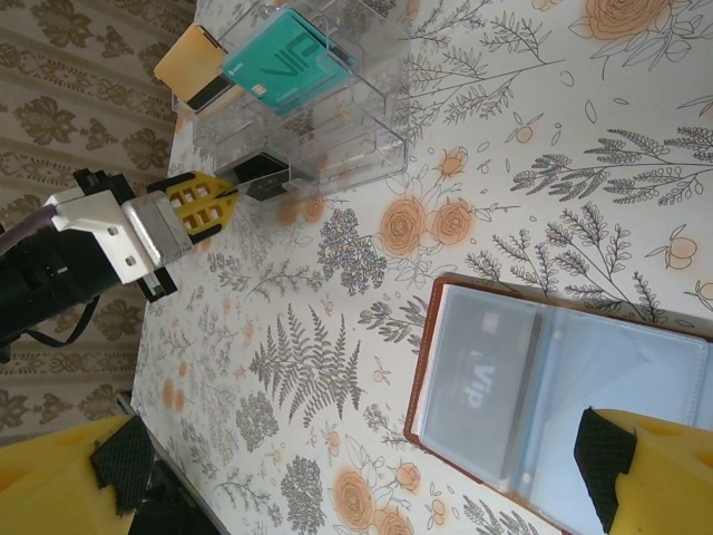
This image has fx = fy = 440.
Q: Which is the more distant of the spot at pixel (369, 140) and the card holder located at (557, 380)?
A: The spot at pixel (369, 140)
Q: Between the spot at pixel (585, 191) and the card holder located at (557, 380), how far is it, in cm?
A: 9 cm
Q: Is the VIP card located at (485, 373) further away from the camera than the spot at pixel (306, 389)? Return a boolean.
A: False
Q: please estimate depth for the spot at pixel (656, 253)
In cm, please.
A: 19 cm
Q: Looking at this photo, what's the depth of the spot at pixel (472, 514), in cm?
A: 24 cm
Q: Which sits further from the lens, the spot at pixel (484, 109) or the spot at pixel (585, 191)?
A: The spot at pixel (484, 109)
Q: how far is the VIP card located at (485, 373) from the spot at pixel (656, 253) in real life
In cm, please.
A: 10 cm
